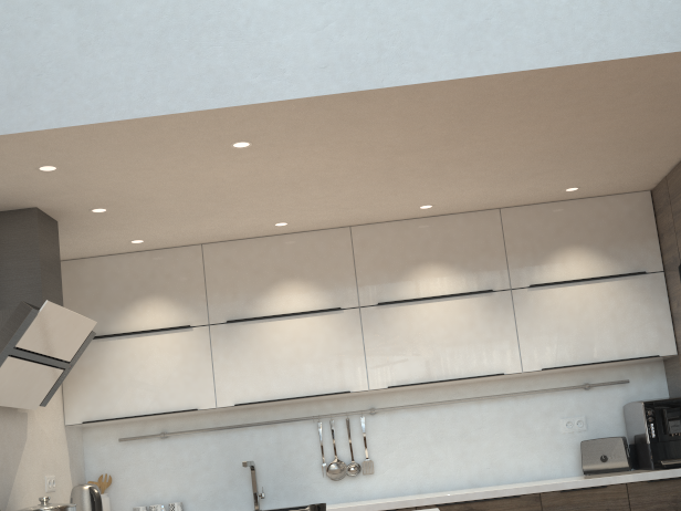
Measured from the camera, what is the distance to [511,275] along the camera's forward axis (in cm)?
552

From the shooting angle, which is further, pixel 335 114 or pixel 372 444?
pixel 372 444

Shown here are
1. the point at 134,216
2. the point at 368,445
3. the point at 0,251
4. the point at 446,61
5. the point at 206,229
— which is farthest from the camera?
the point at 368,445

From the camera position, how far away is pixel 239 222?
5281 mm

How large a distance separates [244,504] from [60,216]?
2029mm

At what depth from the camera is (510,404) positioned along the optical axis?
5.69 metres

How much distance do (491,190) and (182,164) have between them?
1.78 metres

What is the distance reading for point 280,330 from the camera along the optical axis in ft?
18.2

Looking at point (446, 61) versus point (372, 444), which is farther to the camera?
point (372, 444)

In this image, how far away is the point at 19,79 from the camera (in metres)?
3.67

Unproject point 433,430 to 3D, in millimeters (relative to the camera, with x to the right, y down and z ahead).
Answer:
(547, 1025, 5688)

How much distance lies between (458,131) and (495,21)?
0.64 m

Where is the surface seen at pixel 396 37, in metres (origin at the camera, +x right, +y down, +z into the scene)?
(0.20, -0.80, 3.62)

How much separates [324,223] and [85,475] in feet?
6.73

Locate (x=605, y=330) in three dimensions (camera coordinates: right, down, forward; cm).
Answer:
(148, 42, 543)

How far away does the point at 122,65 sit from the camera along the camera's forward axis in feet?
12.0

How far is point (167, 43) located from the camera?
144 inches

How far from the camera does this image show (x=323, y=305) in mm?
5547

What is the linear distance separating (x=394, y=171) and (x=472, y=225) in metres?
1.08

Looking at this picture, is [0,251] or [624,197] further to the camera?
[624,197]

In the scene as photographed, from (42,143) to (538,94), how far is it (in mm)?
1915

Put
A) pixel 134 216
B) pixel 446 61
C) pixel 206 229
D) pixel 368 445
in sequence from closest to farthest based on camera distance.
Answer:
pixel 446 61 → pixel 134 216 → pixel 206 229 → pixel 368 445

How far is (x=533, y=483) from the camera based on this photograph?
5177mm
